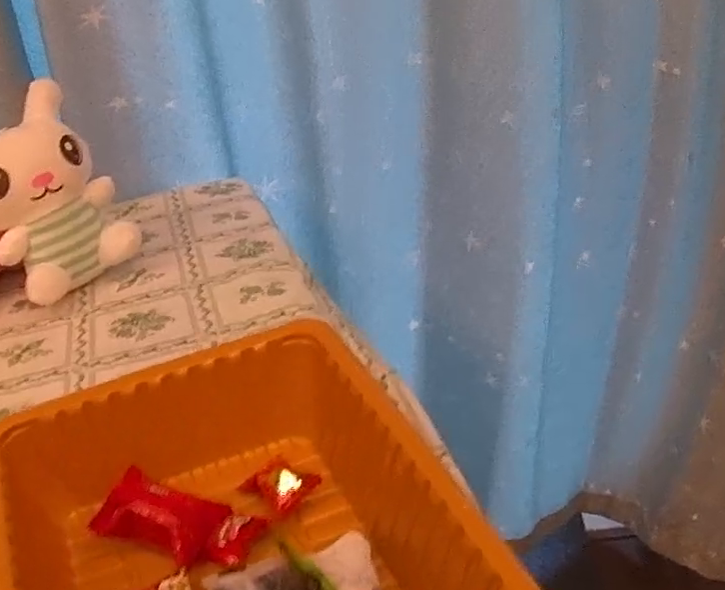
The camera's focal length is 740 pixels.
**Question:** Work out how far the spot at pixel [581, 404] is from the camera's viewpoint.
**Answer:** about 1152 mm

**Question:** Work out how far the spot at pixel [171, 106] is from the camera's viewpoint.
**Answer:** about 805 mm

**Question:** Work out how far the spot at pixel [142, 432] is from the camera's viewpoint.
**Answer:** about 420 mm

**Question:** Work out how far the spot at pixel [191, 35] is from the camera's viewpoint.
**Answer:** about 778 mm

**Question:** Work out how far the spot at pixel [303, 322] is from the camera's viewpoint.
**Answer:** about 457 mm

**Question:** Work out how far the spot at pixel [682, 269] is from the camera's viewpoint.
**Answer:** about 1029 mm

